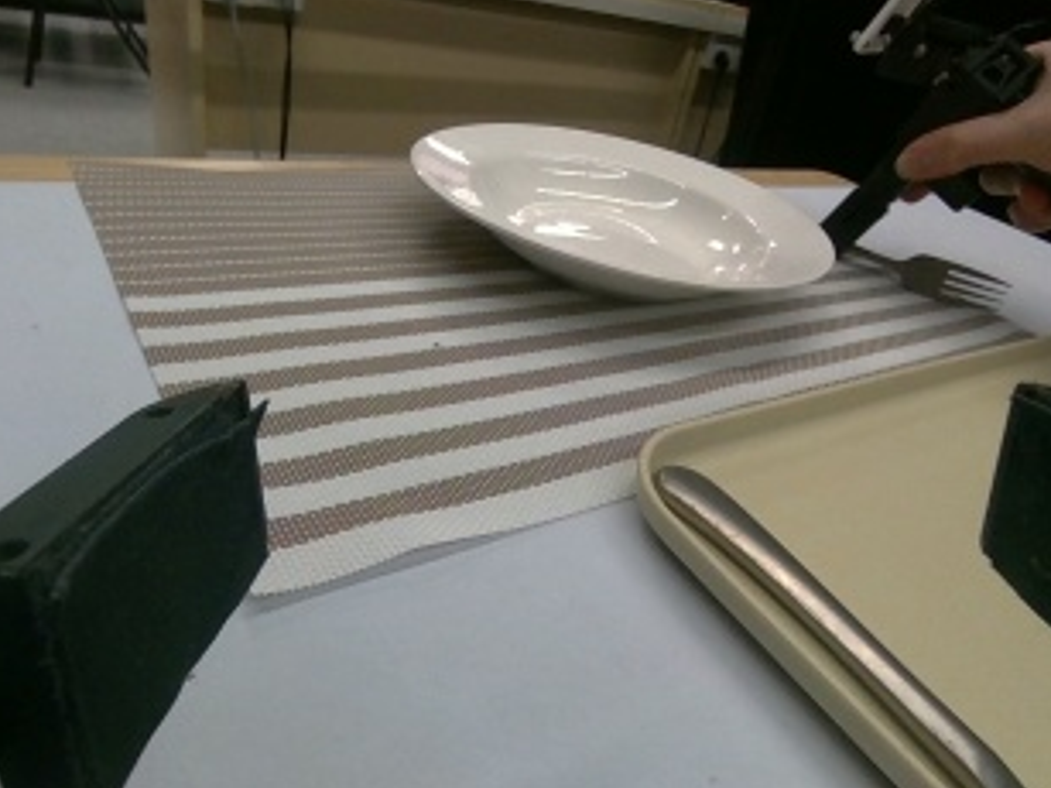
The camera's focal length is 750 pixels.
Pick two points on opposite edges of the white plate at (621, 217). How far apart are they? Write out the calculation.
Physical span ≈ 19.6 cm
Edges: (416, 166), (827, 269)
Span in pixels = sqrt((827 - 416)^2 + (269 - 166)^2) = 424 px
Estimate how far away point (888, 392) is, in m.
0.30
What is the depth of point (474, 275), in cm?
33.9
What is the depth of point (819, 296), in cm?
40.9
